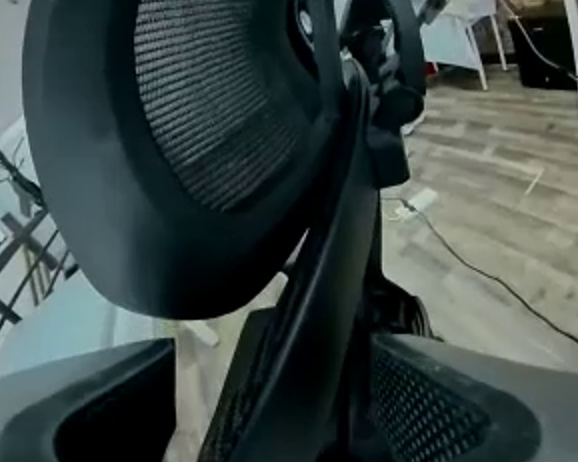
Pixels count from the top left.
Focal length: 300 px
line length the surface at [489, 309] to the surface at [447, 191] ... 0.86 m
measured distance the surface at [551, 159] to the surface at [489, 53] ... 1.66 m
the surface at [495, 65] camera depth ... 2.42 m
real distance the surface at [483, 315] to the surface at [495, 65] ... 2.68 m
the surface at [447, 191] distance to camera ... 1.75 m
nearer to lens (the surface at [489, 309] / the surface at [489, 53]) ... The surface at [489, 309]
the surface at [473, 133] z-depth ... 1.99 m
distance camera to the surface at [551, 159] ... 1.43 m
